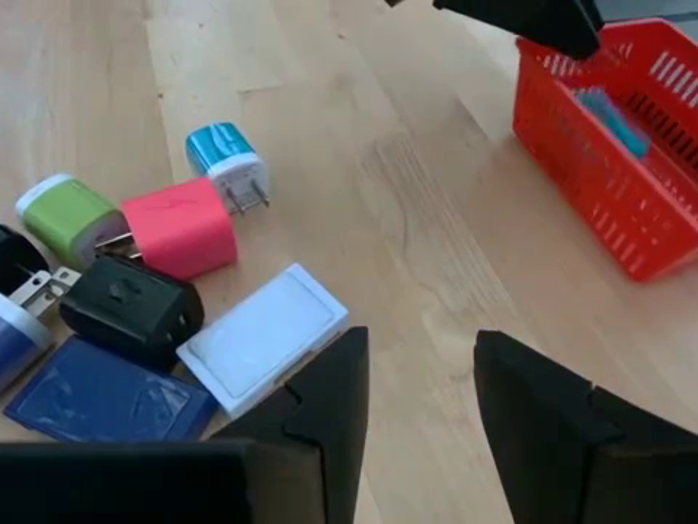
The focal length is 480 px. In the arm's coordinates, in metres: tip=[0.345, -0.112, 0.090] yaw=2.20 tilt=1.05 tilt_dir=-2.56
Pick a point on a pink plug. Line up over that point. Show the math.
Pink plug: at (179, 230)
Spot straight below the gripper: (384, 465)
Gap right in the picture ≈ -0.087 m
Gap up in the picture ≈ 0.081 m
Picture right, in the arm's axes = (cos(yaw), sin(yaw)) = (cos(2.20), sin(2.20)) = (-0.589, 0.808)
Picture up, in the arm's axes = (-sin(yaw), cos(yaw)) = (-0.808, -0.589)
Move = gap right × picture right + gap up × picture up = -0.087 × (-0.589, 0.808) + 0.081 × (-0.808, -0.589) = (-0.014, -0.118) m
New position = tip + move = (0.345, -0.112) + (-0.014, -0.118) = (0.331, -0.230) m
Distance to move = √((-0.014)² + (-0.118)²) = 0.119 m
Lined up before moving (within 0.02 m)? 0.119 ≥ 0.02, so no
